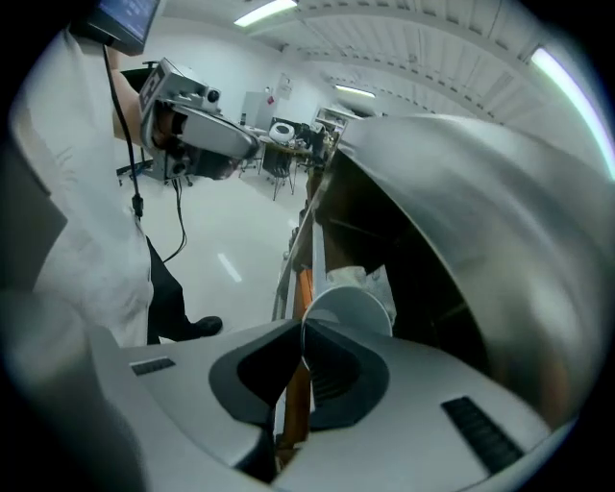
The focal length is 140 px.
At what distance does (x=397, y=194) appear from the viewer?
104 mm

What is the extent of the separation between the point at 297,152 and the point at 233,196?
96.2cm

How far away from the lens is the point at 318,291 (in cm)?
29.1

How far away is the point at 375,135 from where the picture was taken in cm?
16.2

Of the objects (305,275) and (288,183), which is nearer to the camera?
(305,275)

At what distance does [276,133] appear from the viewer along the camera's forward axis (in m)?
1.47

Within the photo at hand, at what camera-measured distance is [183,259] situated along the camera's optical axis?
903mm

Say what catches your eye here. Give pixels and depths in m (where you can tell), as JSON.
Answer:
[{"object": "white cup", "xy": [350, 302], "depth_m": 0.126}, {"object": "steel shelf", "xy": [460, 192]}]

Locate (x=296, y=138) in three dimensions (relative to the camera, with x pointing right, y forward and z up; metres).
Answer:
(-0.136, 1.592, 1.339)

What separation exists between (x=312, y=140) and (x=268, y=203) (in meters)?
1.95

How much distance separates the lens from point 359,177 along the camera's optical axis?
16.06 inches

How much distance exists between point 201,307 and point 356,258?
95.5 centimetres

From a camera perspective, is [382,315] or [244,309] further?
[244,309]

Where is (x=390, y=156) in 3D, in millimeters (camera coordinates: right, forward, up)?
(85, 123, 90)

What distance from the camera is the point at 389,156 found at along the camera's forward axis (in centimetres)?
12.5

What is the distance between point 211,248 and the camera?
1.08 meters

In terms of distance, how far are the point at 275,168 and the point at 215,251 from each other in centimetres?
170.8

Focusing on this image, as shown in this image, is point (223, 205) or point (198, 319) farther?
point (223, 205)
